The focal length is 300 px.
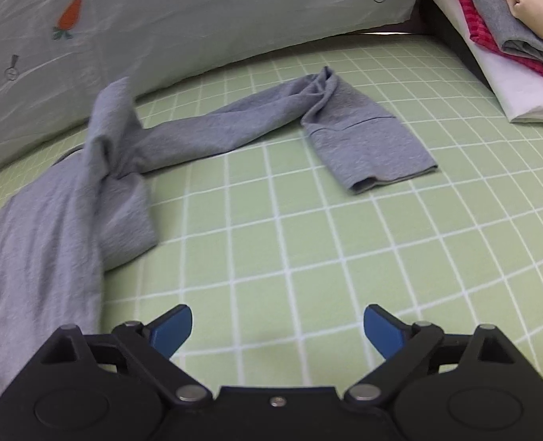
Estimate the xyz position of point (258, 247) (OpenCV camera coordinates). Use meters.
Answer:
(-0.010, 0.020, 0.224)

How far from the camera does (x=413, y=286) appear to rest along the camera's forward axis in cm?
18.3

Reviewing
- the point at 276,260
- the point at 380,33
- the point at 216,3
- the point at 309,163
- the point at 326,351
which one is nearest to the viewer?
the point at 326,351

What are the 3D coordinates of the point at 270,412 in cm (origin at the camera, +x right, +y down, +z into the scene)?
(0.0, 3.7, 5.0)

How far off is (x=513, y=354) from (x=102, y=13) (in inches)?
20.41

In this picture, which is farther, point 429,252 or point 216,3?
point 216,3

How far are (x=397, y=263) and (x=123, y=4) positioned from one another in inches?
18.27

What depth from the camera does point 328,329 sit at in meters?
0.17

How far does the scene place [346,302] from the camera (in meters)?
0.18

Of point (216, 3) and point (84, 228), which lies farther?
point (216, 3)

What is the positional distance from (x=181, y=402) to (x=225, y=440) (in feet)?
0.04

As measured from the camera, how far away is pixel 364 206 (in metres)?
0.23

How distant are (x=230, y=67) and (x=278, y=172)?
29.6 centimetres

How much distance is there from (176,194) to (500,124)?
1.286ft

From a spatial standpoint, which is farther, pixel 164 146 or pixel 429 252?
pixel 164 146

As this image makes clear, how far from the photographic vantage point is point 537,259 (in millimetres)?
171

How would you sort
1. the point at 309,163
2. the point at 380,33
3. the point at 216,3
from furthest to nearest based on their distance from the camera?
1. the point at 380,33
2. the point at 216,3
3. the point at 309,163

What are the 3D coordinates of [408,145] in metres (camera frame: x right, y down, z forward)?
(0.133, -0.075, 0.264)

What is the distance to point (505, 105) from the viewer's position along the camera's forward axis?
0.28 meters

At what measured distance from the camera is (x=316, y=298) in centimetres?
19.1

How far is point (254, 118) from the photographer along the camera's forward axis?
0.31 m

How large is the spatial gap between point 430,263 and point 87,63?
20.81 inches

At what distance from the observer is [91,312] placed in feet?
0.62
